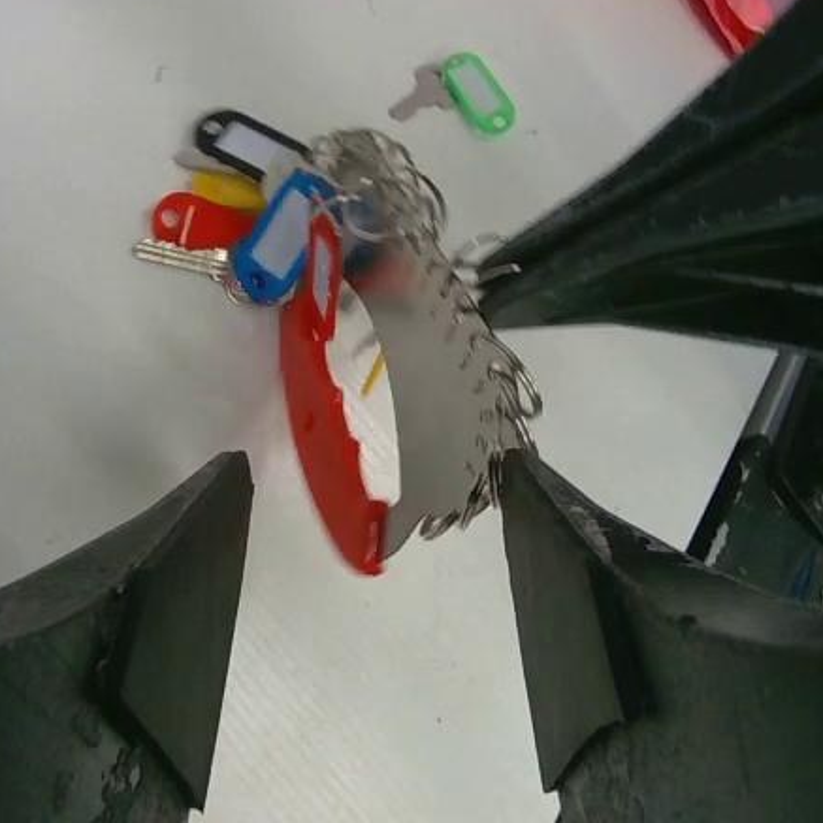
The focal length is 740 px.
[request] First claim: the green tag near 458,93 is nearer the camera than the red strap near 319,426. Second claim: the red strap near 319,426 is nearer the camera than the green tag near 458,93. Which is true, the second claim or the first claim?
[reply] the second claim
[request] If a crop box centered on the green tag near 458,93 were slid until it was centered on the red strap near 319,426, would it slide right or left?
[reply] left
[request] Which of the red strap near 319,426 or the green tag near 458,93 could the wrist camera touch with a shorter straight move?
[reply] the red strap
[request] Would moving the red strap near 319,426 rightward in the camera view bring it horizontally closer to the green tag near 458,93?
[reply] yes
